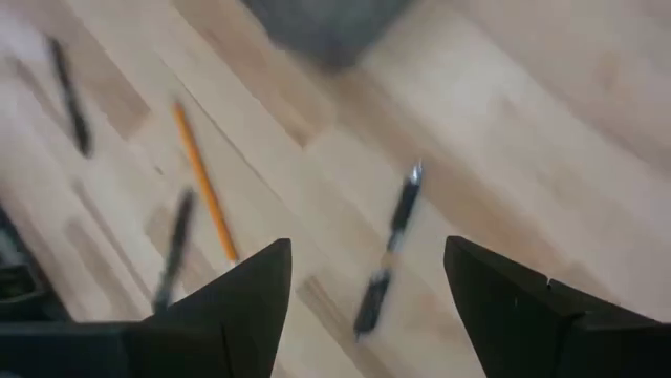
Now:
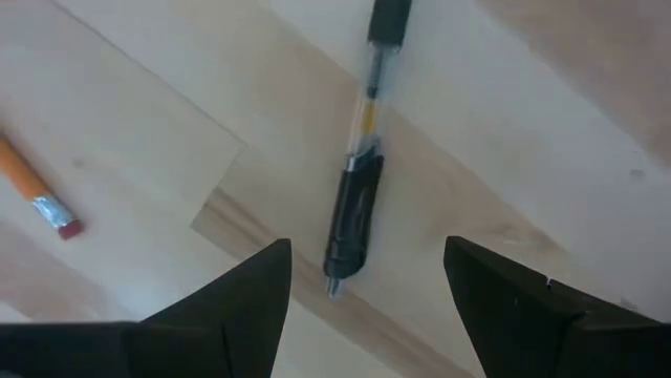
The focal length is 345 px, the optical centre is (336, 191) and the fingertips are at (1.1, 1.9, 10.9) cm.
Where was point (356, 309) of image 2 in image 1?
[367, 355]
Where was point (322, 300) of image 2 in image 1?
[352, 347]
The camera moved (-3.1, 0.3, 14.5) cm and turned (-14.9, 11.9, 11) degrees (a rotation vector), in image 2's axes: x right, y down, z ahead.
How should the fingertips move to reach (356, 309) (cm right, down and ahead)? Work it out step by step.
Match in image 1: (367, 355)
Lens distortion: small
Without the rotation = (367, 355) rotated by (14.9, -11.9, -11) degrees = (316, 253)
Parallax in y = 253 − 309 = -56 px
Pixels from centre = 253 − 191 = 62 px
Depth = (focal length × move down − pixels from centre × move ahead) ÷ parallax = (345 × 0.3 − 62 × 14.5) ÷ (-56) = (103.5 − 899) ÷ (-56) = -795.5 ÷ (-56) = 14.2 cm
Right of the camera = (x − centre x) × depth ÷ focal length = (356 − 336) × 14.2 ÷ 345 = 0.8 cm
Down from the camera = (y − centre y) × depth ÷ focal length = (309 − 191) × 14.2 ÷ 345 = 4.9 cm
Offset = (right, down, depth) − fingertips = (0.8, 4.9, 14.2) − (1.1, 1.9, 10.9) = (-0.3, 3.0, 3.3) cm
Between the fingers? no
